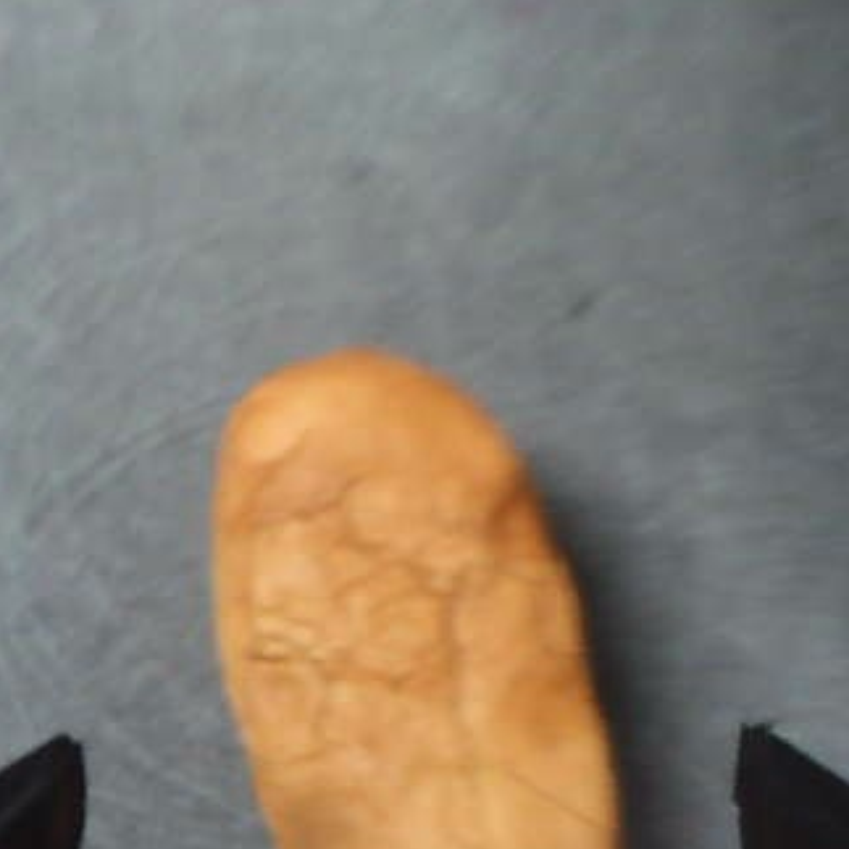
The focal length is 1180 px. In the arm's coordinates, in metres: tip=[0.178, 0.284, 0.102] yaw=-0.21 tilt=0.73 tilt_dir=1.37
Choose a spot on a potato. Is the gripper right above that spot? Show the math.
Potato: at (416, 679)
Spot straight below the gripper: (415, 801)
Offset right in the image ≈ 0.001 m
Offset up in the image ≈ 0.016 m
Image right, in the arm's axes = (cos(yaw), sin(yaw)) = (cos(-0.21), sin(-0.21)) = (0.978, -0.208)
Image up, in the arm's axes = (-sin(yaw), cos(yaw)) = (0.208, 0.978)
Move = offset right · image right + offset up · image up = 0.001 · (0.978, -0.208) + 0.016 · (0.208, 0.978) = (0.004, 0.015) m
New position = tip + move = (0.178, 0.284) + (0.004, 0.015) = (0.182, 0.299) m
Distance to move = √(0.004² + 0.015²) = 0.016 m
Lined up (within 0.02 m)? 0.016 < 0.02, so yes
